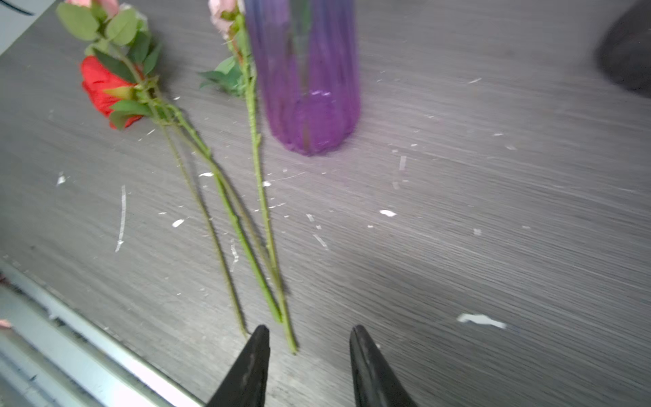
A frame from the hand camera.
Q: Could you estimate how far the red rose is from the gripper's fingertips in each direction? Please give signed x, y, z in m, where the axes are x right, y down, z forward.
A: (-0.259, -0.196, 0.187)
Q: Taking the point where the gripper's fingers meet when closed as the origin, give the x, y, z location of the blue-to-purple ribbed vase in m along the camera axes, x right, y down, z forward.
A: (-0.003, -0.153, 0.083)
